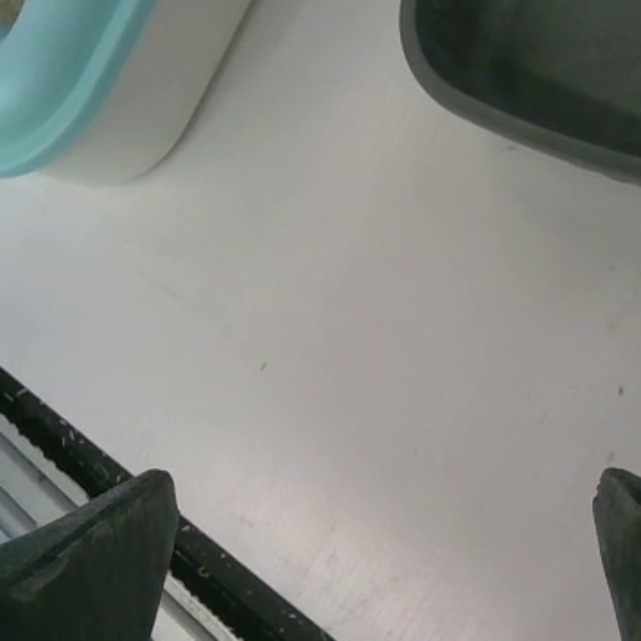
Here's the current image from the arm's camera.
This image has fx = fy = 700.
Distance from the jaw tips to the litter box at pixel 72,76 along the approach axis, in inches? About 10.6 inches, forward only.
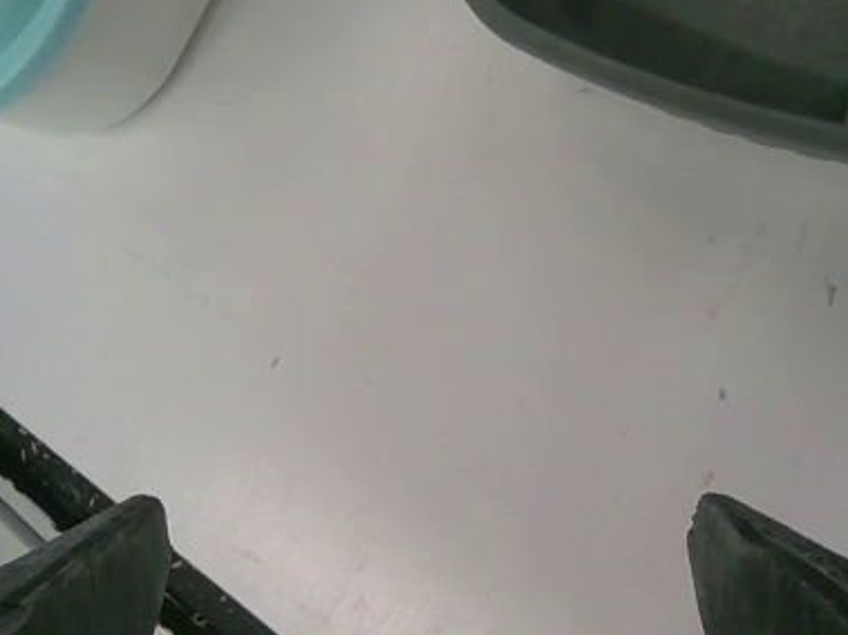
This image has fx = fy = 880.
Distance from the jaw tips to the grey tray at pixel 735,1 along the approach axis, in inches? About 9.9 inches, forward only.
